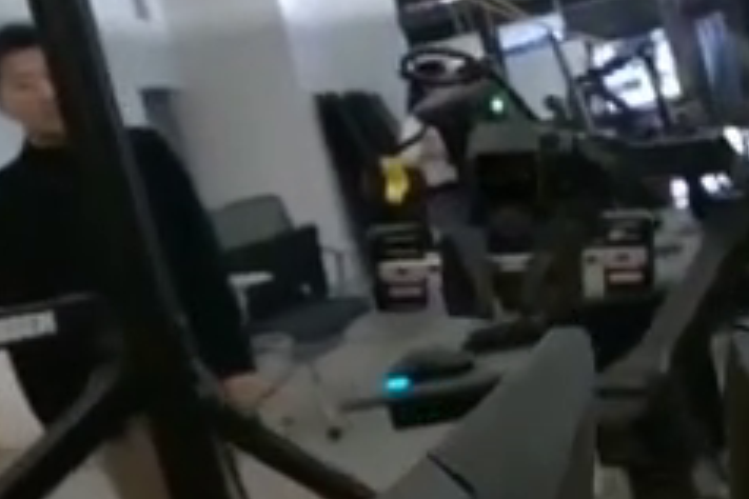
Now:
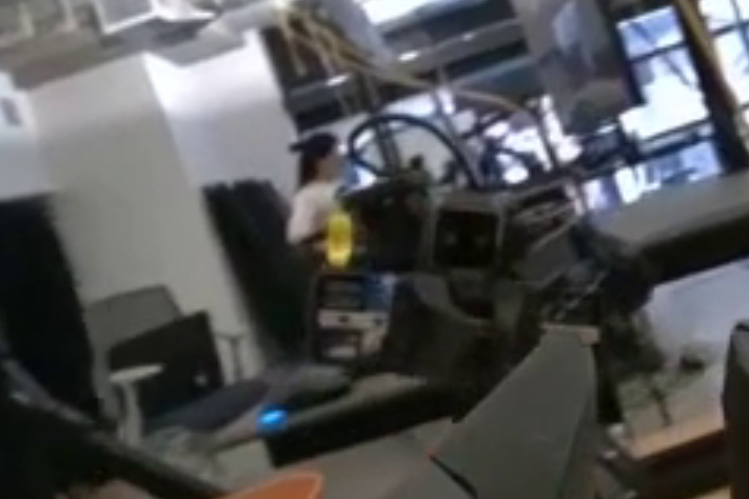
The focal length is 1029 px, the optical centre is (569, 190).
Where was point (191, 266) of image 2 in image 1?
[301, 176]
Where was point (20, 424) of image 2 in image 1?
[201, 419]
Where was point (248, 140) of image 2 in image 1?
[361, 51]
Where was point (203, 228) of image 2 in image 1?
[314, 138]
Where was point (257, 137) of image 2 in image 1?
[370, 48]
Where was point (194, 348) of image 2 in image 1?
[302, 260]
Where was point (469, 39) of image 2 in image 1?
out of view
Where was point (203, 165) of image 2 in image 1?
[317, 73]
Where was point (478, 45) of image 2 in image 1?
out of view
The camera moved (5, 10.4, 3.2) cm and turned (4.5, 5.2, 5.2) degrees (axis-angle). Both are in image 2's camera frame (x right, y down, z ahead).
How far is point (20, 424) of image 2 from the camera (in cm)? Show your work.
Match in image 1: (201, 419)
Lens distortion: small
Corrected for the turn = (201, 419) rotated by (-4.5, -5.2, -5.2) degrees = (110, 555)
Disparity in y = 555 - 424 = 131 px
Pixels from centre = 555 - 190 = 365 px
Depth = (focal length * move down - pixels from centre * move ahead) / disparity = (1029 * 10.4 - 365 * 3.2) / 131 = (10701.6 - 1168) / 131 = 9533.6 / 131 = 72.8 cm
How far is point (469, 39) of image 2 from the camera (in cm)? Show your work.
Match in image 1: out of view, so can't triangulate
Estimated depth ≈ 558.2 cm
